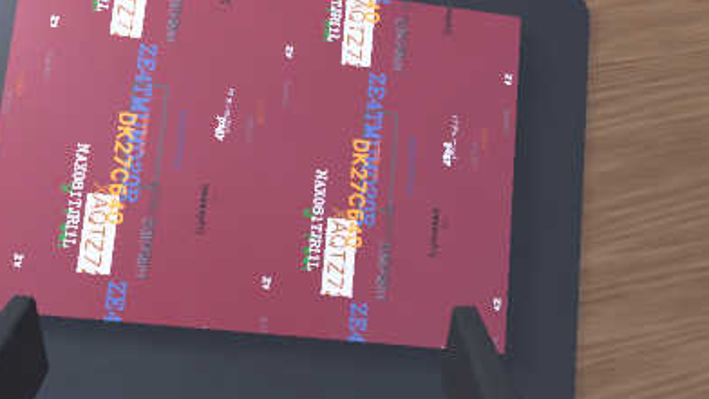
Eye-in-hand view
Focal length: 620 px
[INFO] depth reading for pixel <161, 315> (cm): 22.2
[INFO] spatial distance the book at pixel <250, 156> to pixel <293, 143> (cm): 1.7
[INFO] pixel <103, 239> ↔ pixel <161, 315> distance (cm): 3.5
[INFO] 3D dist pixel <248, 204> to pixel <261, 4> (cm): 7.9
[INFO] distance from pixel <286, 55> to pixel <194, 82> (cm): 3.7
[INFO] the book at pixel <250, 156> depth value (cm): 23.3
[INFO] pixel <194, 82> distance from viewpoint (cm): 23.0
